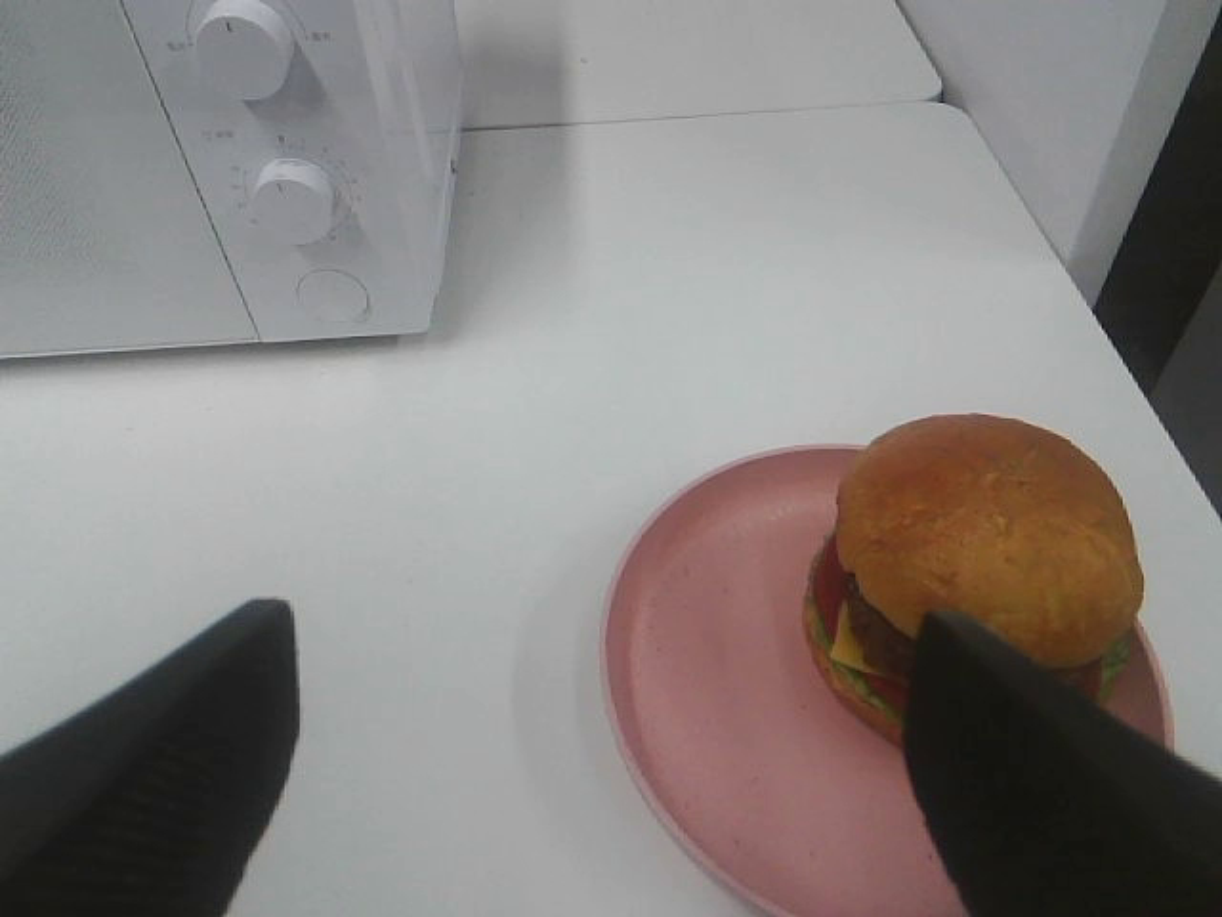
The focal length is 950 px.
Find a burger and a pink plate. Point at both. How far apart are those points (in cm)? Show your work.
Burger: pixel (982, 516), depth ~ 32.5 cm
Pink plate: pixel (774, 788), depth ~ 34.9 cm
Offset across the image ~ 12.1 cm
Depth offset = 34.9 - 32.5 = 2.4 cm
Distance = sqrt(offset across the image**2 + depth offset**2) = sqrt(12.1**2 + 2.4**2) = 12.3 cm
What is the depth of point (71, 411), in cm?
51.1
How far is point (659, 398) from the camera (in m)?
0.492
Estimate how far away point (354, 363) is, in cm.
52.5
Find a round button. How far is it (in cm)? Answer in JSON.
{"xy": [243, 39], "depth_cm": 38.4}
